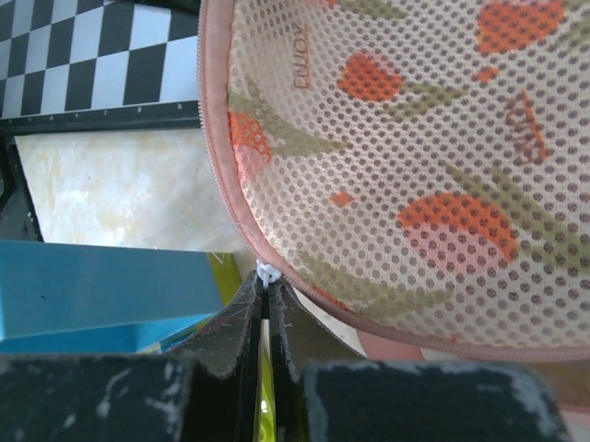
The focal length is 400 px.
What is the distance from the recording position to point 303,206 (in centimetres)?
12.4

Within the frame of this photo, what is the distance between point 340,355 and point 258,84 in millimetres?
90

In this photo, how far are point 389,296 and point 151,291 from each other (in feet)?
0.321

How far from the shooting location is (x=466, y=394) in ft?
0.107

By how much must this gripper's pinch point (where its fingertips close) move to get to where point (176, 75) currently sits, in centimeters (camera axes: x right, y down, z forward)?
(-5.7, -10.4, 7.3)

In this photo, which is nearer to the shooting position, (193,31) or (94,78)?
(193,31)

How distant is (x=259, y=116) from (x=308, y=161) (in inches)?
0.85

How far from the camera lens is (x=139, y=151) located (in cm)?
26.5

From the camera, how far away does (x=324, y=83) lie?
5.27 inches

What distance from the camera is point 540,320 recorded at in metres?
0.100

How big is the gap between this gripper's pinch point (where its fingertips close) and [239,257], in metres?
0.068

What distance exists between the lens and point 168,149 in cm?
25.1

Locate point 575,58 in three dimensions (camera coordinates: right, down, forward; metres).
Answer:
(0.075, -0.043, 0.109)

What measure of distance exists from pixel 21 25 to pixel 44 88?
8.2cm

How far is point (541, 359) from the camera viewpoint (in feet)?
0.325

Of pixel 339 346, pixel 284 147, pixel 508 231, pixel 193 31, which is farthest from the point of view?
pixel 193 31

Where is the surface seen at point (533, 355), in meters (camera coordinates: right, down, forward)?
(0.058, 0.033, 0.099)

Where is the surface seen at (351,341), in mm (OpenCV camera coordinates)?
(24, 52, 173)

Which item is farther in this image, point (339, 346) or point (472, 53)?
point (472, 53)

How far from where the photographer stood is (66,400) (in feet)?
0.100

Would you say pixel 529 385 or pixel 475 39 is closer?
pixel 529 385

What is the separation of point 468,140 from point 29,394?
11.9 centimetres

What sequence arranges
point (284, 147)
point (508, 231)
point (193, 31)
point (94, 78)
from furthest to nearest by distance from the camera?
1. point (94, 78)
2. point (193, 31)
3. point (284, 147)
4. point (508, 231)

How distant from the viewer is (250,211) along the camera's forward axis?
12.6 cm

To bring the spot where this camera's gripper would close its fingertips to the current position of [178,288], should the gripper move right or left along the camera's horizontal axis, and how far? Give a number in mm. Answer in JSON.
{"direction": "left", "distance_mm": 41}

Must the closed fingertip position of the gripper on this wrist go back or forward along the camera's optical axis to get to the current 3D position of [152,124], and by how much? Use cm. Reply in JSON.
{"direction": "forward", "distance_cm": 8.2}
